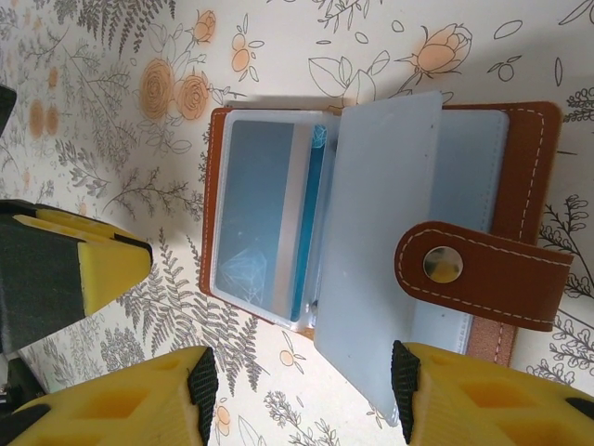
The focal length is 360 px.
is the gripper right of the bluish card located at (252, 211)
Answer yes or no.
Yes
the move, not forward, that aims the claw at the card holder located at (523, 185)? Reply in plain English.
The horizontal and vertical correction to target the card holder located at (523, 185) is 2.5 in to the right and 1.5 in up.
Looking at this photo, what's the depth of the card holder located at (523, 185)? Reply in plain English.
The camera is separated from the card holder located at (523, 185) by 4.1 in.
